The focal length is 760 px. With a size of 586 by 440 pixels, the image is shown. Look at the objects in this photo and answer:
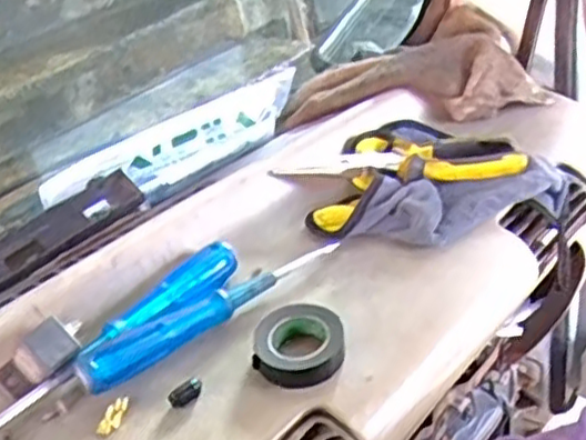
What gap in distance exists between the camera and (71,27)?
218.3cm

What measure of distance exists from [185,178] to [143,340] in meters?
0.194

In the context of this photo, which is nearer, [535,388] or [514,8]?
[514,8]

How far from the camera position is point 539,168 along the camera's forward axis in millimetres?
589

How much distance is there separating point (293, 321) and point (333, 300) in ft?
0.126

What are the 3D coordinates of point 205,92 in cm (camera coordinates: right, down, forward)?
(-24.3, -35.6, 214.5)

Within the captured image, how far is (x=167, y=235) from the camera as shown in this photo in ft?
1.783

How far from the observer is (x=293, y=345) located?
485 mm

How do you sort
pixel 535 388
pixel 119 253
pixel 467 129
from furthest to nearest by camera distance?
pixel 535 388, pixel 467 129, pixel 119 253

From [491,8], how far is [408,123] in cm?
23.4

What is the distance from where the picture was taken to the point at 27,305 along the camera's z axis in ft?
1.610

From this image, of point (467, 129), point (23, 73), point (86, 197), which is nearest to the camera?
point (86, 197)

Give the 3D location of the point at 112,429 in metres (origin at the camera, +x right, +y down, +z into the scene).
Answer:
(-0.104, 0.121, 0.446)

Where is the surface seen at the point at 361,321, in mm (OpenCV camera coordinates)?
(45, 66, 496)

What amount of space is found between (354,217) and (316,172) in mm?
55

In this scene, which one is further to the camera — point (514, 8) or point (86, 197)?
point (514, 8)

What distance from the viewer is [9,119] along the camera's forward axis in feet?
6.637

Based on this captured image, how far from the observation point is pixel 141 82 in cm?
220.2

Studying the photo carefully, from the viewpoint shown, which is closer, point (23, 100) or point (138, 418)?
point (138, 418)

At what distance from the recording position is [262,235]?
575 millimetres

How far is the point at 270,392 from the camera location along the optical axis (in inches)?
17.98

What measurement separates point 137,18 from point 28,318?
183.9 cm

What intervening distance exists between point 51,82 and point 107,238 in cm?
157.2
